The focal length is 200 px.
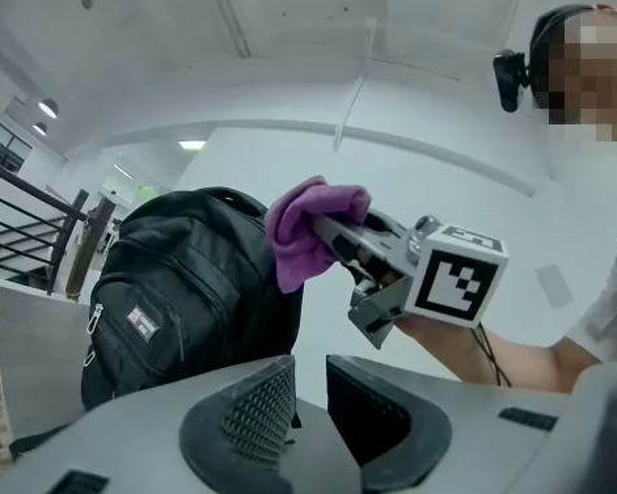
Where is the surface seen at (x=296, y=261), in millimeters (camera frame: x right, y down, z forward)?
(-12, 15, 204)

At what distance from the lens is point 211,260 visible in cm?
23.0

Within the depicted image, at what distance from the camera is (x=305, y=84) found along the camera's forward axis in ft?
4.48

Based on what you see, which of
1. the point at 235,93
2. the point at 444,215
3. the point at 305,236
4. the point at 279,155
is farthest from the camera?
the point at 235,93

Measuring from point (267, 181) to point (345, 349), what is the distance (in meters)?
0.94

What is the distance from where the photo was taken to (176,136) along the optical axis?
168.2 cm

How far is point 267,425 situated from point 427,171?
120.5 cm

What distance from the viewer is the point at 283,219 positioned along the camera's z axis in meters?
0.19

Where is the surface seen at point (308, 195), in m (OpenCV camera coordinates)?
(0.000, -0.048, 0.182)

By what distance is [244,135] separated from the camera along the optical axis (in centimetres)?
129.3

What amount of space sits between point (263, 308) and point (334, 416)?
16.1cm

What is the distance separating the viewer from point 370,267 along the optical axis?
178 millimetres

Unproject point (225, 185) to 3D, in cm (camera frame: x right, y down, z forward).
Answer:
(-49.8, -37.8, 113.6)

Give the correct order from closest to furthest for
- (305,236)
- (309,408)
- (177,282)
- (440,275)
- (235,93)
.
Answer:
(440,275), (305,236), (177,282), (309,408), (235,93)

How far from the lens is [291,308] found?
0.30 m

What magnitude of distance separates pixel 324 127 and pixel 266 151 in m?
0.39

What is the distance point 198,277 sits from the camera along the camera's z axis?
208 millimetres

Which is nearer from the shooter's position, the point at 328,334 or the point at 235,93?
the point at 328,334

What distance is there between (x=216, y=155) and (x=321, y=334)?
4.365 ft

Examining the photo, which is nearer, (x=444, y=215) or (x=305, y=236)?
(x=305, y=236)

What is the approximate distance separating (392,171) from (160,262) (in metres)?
1.07

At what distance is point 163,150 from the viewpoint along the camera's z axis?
301.5 centimetres
